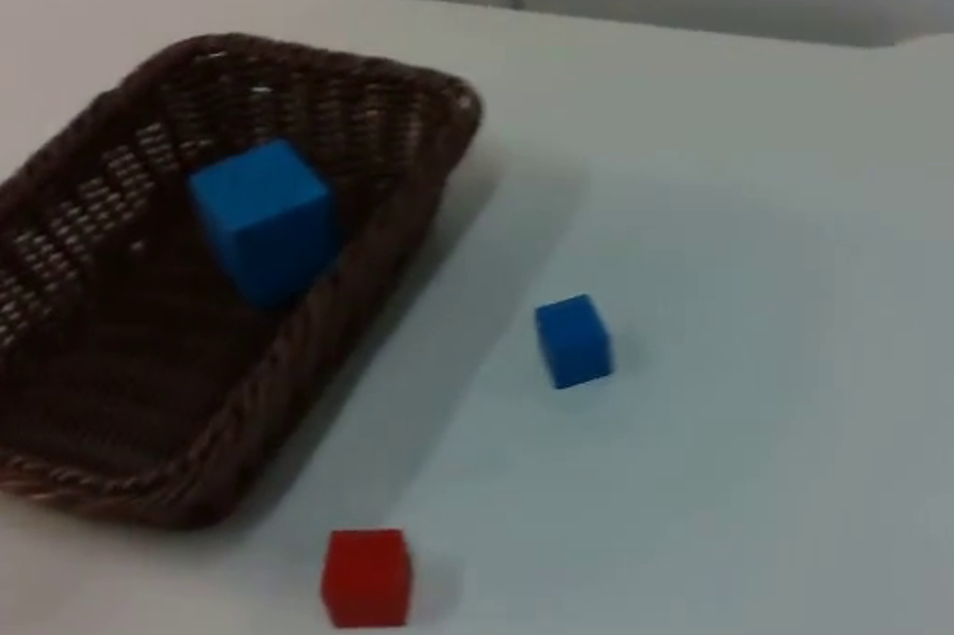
Turn the picture upside down. Is the small blue block at [572, 337] now to the left or right of the large blue block at [267, 218]?
(A) right
(B) left
(B)

Which vertical edge of the frame is not the closest one to the basket at [297, 54], left or right?
(A) left
(B) right
(B)

